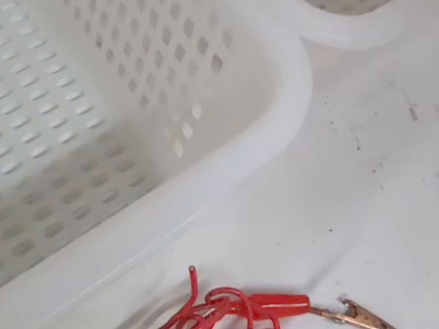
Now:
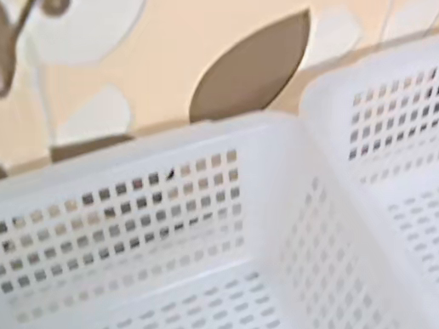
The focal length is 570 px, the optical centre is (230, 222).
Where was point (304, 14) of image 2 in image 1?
out of view
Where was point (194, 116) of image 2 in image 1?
out of view
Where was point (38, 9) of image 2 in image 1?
out of view
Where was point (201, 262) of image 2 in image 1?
out of view
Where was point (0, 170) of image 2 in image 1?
out of view
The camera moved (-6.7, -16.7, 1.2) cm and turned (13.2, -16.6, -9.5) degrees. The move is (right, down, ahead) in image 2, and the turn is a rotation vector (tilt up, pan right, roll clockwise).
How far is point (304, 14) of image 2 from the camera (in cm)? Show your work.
Match in image 1: out of view, so can't triangulate
Depth ~ 39.8 cm
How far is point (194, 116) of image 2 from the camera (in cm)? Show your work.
Match in image 1: out of view, so can't triangulate
Depth ~ 42.0 cm
